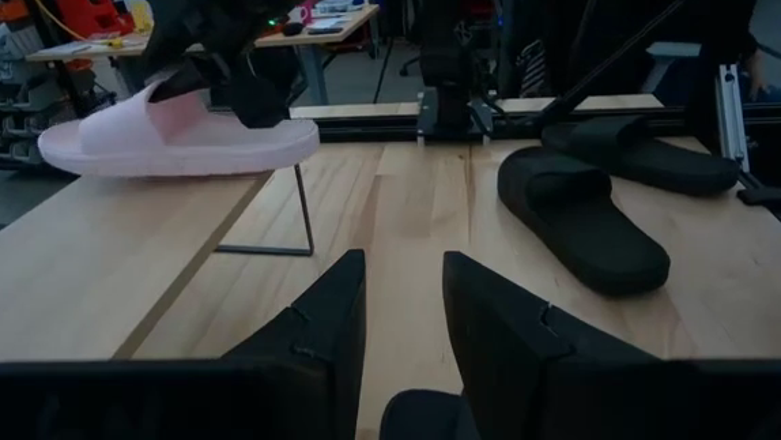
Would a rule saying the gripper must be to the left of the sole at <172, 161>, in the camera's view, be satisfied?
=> no
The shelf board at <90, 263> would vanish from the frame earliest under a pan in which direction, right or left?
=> right
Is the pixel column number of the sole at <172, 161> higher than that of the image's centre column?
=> no
